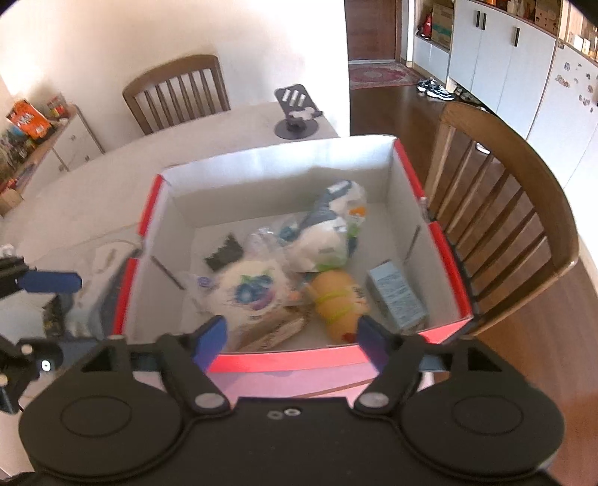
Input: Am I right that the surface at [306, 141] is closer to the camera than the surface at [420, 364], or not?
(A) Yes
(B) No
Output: B
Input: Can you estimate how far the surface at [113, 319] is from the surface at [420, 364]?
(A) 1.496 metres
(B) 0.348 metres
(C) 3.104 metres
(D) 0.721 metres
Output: B
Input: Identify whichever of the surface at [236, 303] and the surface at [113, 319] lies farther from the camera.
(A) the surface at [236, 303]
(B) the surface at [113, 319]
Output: B
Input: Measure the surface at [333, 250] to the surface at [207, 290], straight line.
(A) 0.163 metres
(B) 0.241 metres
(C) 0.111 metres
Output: C
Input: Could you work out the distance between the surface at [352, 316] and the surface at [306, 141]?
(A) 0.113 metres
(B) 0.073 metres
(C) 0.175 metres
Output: C
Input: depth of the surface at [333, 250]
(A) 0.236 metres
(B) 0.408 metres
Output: A
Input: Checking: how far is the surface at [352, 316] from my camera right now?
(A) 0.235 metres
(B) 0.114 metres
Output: A
